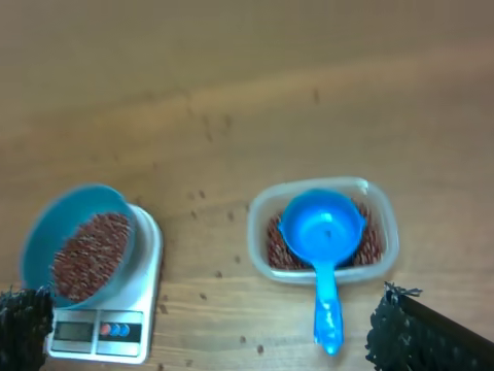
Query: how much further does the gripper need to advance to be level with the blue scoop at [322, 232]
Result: 0.280 m
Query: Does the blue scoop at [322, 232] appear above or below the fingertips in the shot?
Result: above
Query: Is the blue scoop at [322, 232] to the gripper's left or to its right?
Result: right
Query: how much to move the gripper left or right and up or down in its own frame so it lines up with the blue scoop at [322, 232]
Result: 0.129 m right / 0.155 m down
